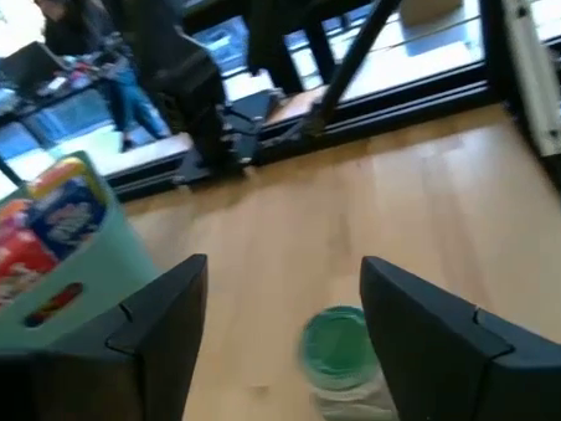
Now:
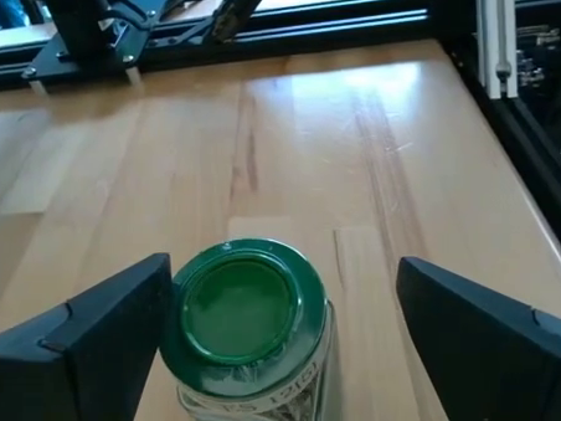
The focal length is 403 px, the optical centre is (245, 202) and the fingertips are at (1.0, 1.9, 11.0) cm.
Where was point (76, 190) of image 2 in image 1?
[219, 265]
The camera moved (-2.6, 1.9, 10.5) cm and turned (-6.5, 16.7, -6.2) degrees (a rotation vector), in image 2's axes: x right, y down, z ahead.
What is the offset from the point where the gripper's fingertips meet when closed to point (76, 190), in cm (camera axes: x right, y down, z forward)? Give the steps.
In image 1: (219, 265)
Lens distortion: small
Corrected for the turn = (219, 265) rotated by (6.5, -16.7, 6.2) degrees = (92, 211)
Disparity in y = 211 - 190 = 21 px
Pixels from centre = 211 - 202 = 9 px
Depth = (focal length · move down - pixels from centre · move ahead) / disparity = (403 · 1.9 - 9 · 10.5) / 21 = (765.7 - 94.5) / 21 = 671.2 / 21 = 32.0 cm
Right of the camera = (x - centre x) · depth / focal length = (76 - 245) · 32.0 / 403 = -13.4 cm
Down from the camera = (y - centre y) · depth / focal length = (190 - 202) · 32.0 / 403 = -1.0 cm
Offset = (right, down, depth) - fingertips = (-13.4, -1.0, 32.0) - (1.0, 1.9, 11.0) = (-14.4, -2.9, 21.0) cm
Would closing now pinch that exact spot? no
